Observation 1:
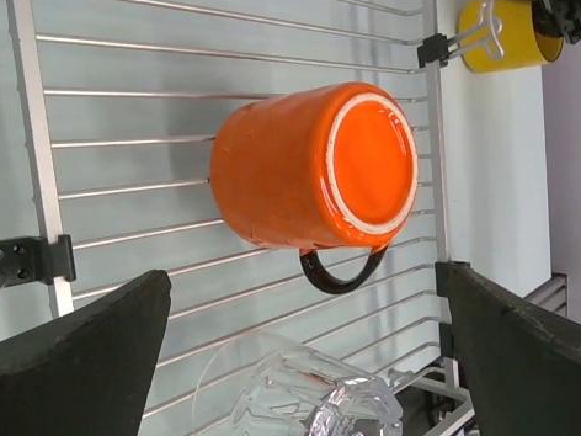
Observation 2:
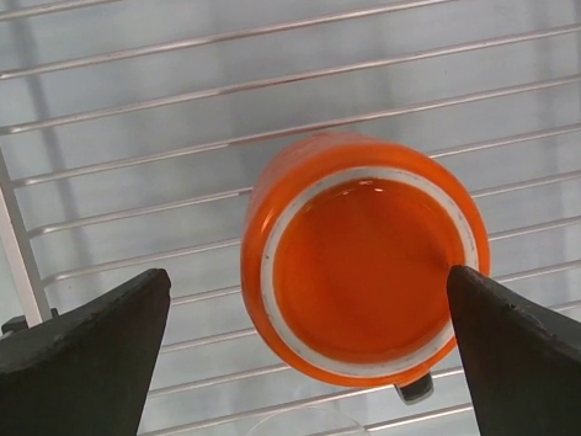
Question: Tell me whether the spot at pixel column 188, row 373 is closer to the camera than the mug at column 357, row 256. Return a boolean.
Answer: false

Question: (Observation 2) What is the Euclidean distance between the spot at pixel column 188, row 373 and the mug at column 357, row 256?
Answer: 18.5 cm

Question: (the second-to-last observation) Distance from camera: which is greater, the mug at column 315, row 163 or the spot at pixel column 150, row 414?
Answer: the spot at pixel column 150, row 414

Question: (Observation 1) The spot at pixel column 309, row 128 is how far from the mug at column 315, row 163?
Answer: 1.6 cm

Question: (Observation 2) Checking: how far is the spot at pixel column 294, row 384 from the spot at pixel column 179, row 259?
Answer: 10.7 cm

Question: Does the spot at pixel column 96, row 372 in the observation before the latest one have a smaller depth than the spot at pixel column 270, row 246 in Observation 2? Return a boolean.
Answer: true

